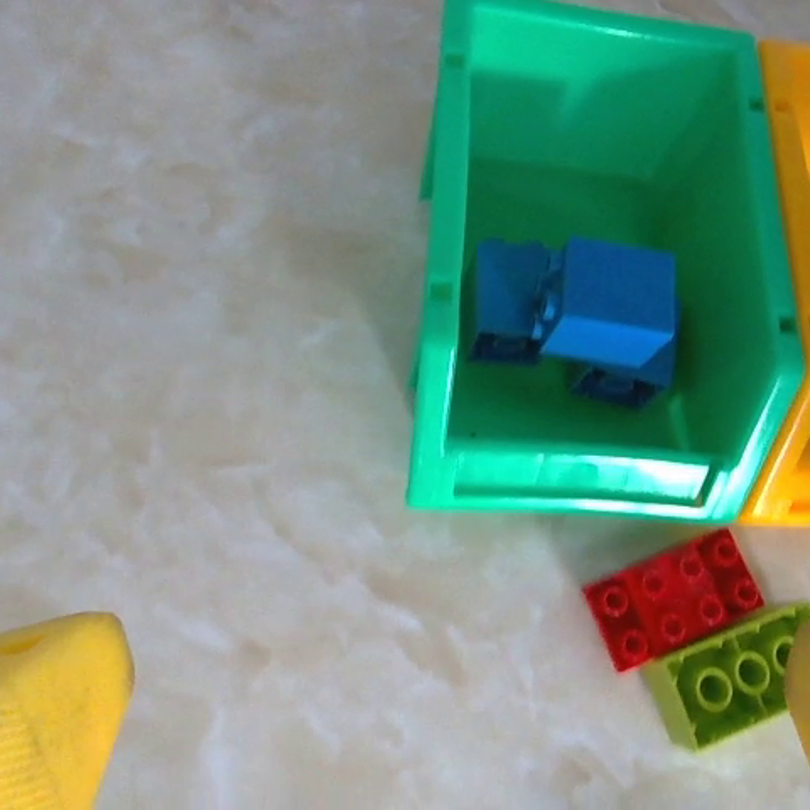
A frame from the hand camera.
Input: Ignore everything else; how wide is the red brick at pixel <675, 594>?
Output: 3.3 cm
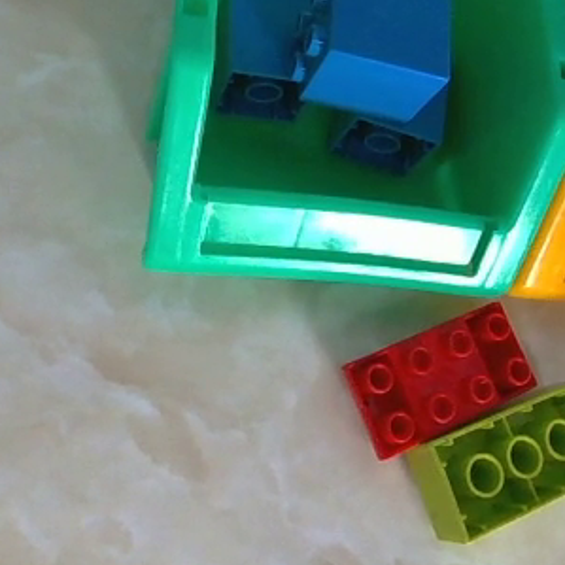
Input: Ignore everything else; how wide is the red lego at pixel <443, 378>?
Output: 3.2 cm
